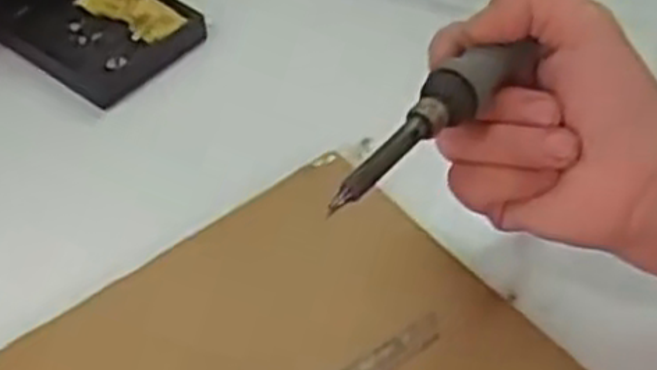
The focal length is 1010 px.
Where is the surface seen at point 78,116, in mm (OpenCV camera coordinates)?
(-119, -33, 496)

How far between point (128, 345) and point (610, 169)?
193mm

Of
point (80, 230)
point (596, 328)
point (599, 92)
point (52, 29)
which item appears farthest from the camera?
point (52, 29)

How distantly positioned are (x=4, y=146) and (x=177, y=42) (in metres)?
0.097

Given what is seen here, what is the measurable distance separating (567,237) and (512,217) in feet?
0.071

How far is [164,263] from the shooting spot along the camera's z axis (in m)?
0.419

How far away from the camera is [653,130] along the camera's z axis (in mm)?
358

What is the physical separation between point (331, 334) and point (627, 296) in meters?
0.128

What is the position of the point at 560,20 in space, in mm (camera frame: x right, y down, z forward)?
(85, -61, 367)

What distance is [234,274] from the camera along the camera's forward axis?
41.4cm

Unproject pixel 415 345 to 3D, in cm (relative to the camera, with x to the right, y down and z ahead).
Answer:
(3.4, 6.4, 39.8)

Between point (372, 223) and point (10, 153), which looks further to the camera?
point (10, 153)

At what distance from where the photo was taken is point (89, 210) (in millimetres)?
471

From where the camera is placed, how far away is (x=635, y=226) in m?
0.368

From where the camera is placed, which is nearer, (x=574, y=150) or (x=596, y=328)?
(x=574, y=150)

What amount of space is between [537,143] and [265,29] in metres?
0.216

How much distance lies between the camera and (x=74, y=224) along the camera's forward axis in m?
0.468

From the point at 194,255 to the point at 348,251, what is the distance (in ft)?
0.207

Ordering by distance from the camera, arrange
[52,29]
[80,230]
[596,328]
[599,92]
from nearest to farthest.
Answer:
[599,92] < [596,328] < [80,230] < [52,29]

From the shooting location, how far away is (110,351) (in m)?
0.393

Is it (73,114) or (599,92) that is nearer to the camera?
(599,92)

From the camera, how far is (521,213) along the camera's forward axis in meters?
0.378

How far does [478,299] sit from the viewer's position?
41.4 centimetres
